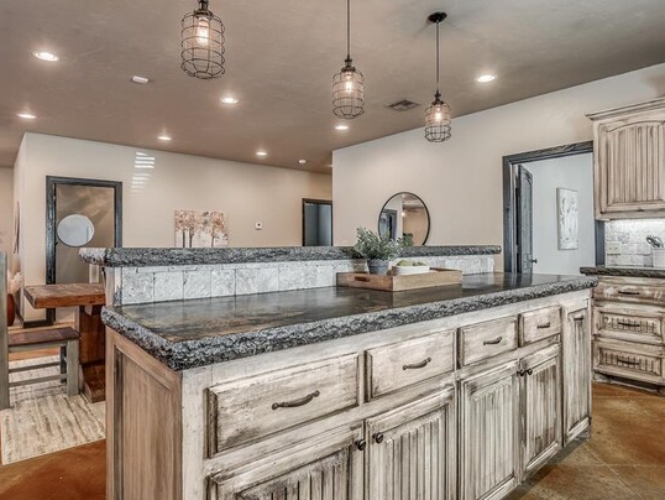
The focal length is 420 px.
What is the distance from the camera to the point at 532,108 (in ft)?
13.9

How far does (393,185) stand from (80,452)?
4.58 m

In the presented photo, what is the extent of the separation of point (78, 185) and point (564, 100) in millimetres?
6345

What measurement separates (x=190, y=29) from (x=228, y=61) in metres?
1.64

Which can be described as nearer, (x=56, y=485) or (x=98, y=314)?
(x=56, y=485)

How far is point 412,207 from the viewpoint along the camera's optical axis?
18.3 ft

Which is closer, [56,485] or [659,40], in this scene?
[56,485]

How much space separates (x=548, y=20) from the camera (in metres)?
2.71

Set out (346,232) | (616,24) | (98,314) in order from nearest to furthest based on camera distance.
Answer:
1. (616,24)
2. (98,314)
3. (346,232)

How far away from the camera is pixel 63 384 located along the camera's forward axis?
3.58 m

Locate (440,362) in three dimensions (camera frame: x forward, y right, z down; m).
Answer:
(1.52, 0.39, 0.40)

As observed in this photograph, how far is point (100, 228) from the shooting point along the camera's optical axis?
6419mm

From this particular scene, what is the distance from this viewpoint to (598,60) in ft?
10.8

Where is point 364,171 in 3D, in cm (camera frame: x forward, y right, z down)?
(631, 48, -119)

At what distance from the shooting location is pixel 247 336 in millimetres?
1027

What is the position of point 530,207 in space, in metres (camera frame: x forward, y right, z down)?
(4.63, 2.22, -0.48)

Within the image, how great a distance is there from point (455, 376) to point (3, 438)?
110 inches

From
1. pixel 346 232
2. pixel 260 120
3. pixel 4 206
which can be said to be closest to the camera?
pixel 260 120

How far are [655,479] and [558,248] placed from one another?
3.80 meters

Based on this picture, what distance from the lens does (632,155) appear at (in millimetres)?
3312

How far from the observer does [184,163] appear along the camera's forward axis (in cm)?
718

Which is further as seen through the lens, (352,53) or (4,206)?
(4,206)

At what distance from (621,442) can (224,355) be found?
2.65 m
